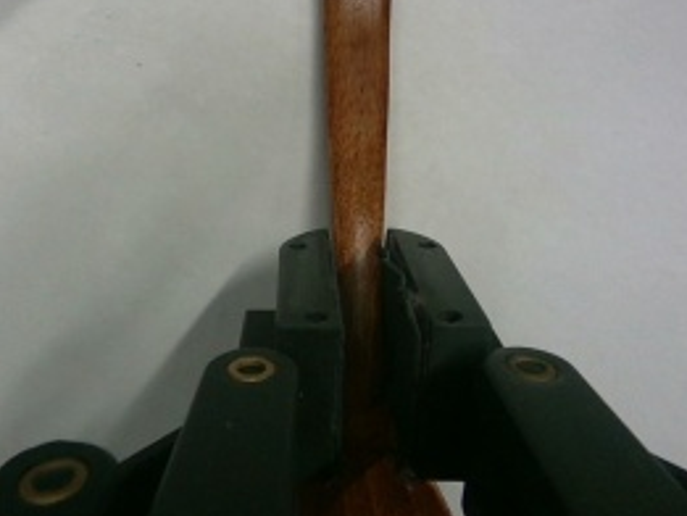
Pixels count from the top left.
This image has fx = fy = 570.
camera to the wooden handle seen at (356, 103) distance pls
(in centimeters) The wooden handle seen at (356, 103) sits about 11.0 cm away.
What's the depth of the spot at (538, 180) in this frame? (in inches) The spot at (538, 180) sits about 5.2 in away.
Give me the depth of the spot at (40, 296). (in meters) 0.103 m.
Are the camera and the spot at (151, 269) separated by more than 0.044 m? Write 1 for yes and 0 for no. 1
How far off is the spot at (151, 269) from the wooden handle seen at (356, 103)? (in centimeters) My estimate is 5.1 cm.
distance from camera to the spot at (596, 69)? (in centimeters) Around 14.7 cm.
